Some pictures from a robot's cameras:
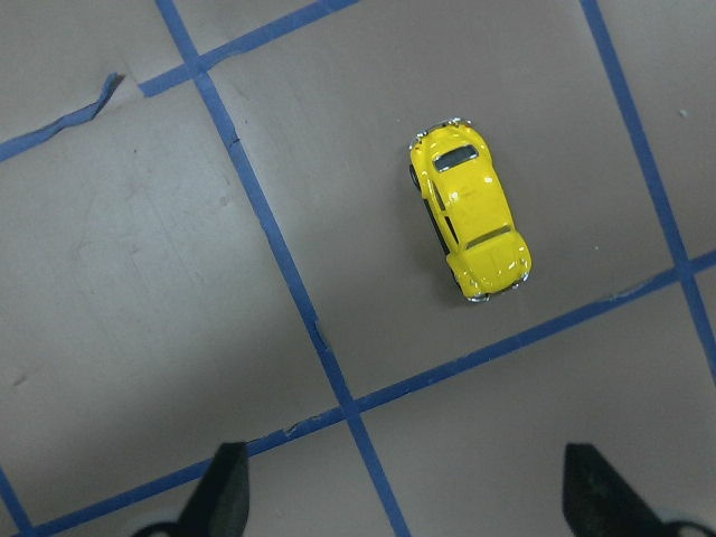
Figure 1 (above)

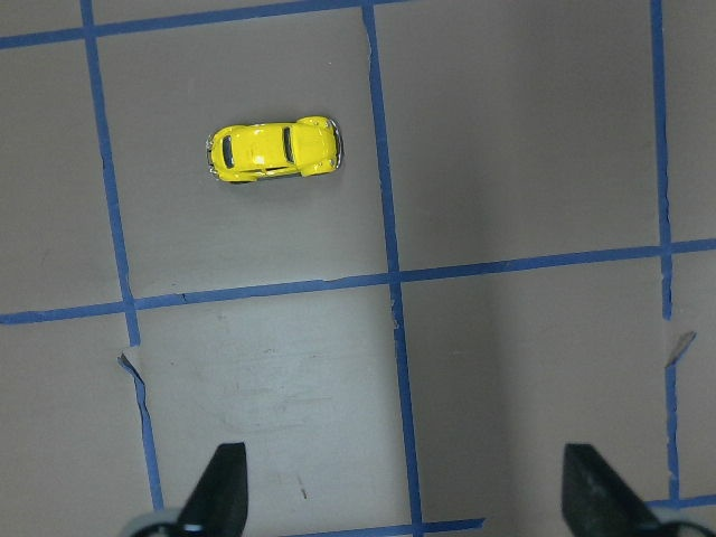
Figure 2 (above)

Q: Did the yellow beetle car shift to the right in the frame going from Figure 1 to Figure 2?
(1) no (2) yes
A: (1) no
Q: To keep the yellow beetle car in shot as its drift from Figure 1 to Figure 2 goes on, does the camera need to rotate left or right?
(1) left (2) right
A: (1) left
